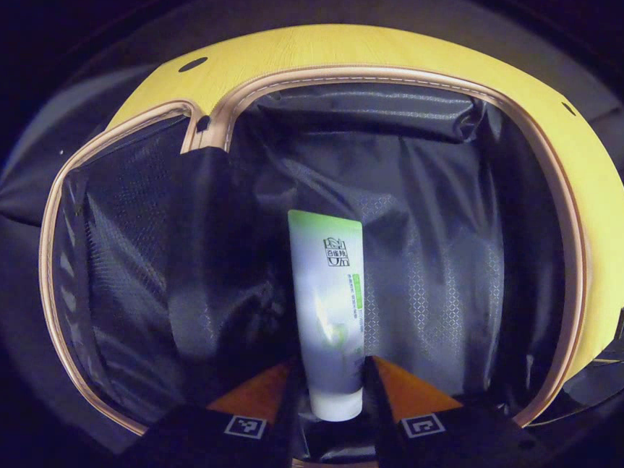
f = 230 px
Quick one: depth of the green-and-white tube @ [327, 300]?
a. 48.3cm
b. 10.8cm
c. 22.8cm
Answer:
b
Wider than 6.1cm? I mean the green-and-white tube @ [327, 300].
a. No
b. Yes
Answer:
a
